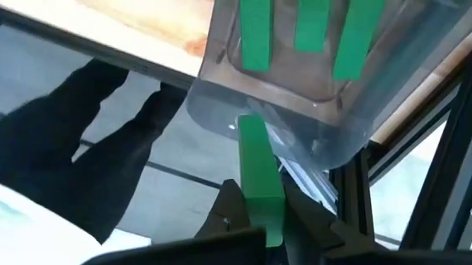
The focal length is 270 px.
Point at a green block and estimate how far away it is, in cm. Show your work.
Position in the image: (262, 185)
Edges: (241, 185), (279, 175)
Apparent size = √((279 - 241)² + (185 - 175)²) = 39 px
True size ≈ 1.6 cm
Distance = focal length × true size / apparent size = 270 × 1.6 / 39 = 11.1 cm
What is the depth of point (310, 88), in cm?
26.5
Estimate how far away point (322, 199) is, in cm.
24.4
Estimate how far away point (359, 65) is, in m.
0.228
